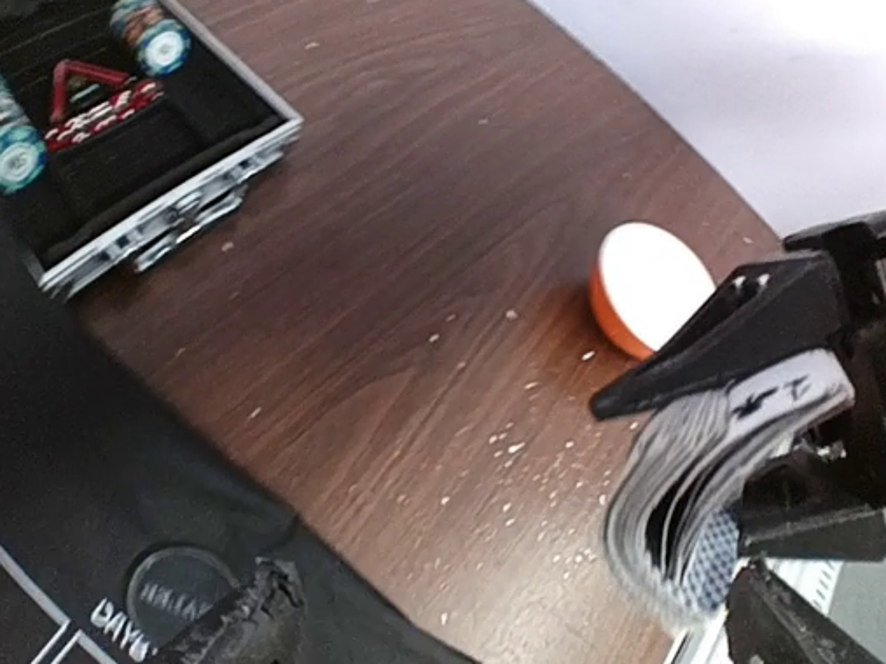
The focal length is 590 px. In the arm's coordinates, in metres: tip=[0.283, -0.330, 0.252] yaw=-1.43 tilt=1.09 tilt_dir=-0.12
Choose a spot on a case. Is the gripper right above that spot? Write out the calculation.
Case: at (175, 154)
Going straight down, the gripper lands at: (323, 622)
Error right in the image ≈ -0.151 m
Error up in the image ≈ 0.261 m
Image right, in the arm's axes = (cos(yaw), sin(yaw)) = (cos(-1.43), sin(-1.43)) = (0.140, -0.990)
Image up, in the arm's axes = (-sin(yaw), cos(yaw)) = (0.990, 0.140)
Move = error right × image right + error up × image up = -0.151 × (0.140, -0.990) + 0.261 × (0.990, 0.140) = (0.237, 0.186) m
Target = tip + move = (0.283, -0.330) + (0.237, 0.186) = (0.520, -0.144) m
Distance to move = √(0.237² + 0.186²) = 0.301 m
Lined up (within 0.02 m)? 0.301 ≥ 0.02, so no
